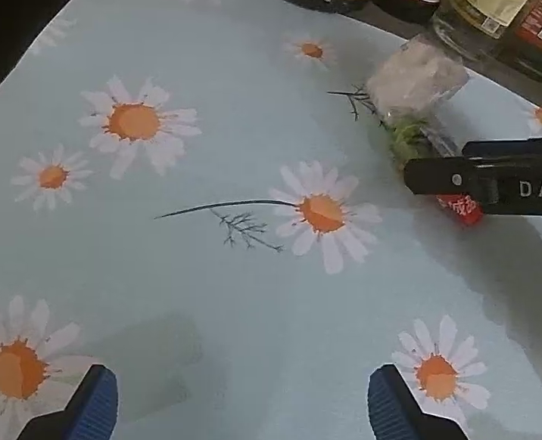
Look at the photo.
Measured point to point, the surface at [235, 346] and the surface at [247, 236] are two inches apart.
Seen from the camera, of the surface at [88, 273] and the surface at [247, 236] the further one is the surface at [247, 236].
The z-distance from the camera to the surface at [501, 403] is eight inches.
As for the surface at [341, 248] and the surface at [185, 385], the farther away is the surface at [341, 248].
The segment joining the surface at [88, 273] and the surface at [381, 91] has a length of seven inches.
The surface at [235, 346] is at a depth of seven inches.
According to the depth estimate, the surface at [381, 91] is ten inches from the camera.
